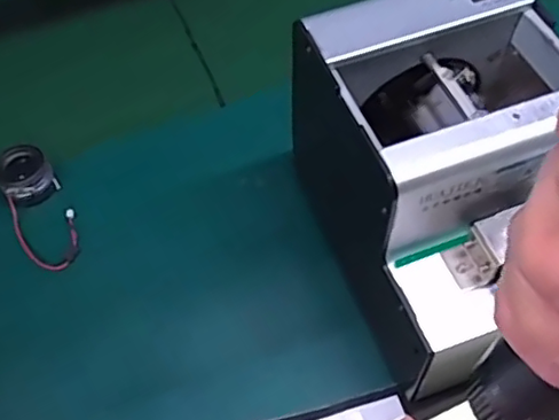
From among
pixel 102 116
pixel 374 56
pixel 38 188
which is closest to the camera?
pixel 374 56

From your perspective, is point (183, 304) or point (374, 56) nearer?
point (374, 56)

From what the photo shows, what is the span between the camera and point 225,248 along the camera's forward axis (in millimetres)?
463

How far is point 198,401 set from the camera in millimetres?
419

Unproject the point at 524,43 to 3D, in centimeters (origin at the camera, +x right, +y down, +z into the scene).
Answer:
(13.6, -9.3, 37.8)

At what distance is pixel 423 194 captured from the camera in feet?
1.060

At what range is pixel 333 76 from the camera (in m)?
0.341

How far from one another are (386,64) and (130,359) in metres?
0.239

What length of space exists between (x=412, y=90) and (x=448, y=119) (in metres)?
0.039

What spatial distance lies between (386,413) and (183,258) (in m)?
0.166

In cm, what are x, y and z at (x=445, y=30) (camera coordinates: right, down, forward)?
(8.9, -9.7, 36.5)

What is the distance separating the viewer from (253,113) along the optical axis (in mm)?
530

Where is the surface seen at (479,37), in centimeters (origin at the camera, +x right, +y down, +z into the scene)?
(11.3, -9.7, 38.3)

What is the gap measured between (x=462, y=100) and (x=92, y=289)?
10.33 inches

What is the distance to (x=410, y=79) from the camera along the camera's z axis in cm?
39.4

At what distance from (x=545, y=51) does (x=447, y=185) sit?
10.5 cm

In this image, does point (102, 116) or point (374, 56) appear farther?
point (102, 116)

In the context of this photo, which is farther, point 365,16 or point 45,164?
point 45,164

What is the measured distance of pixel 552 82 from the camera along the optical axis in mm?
364

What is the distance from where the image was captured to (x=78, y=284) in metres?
0.445

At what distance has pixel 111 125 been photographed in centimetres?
53.8

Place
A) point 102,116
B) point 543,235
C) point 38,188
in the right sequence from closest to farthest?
point 543,235
point 38,188
point 102,116

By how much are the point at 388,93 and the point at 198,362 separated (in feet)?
0.674
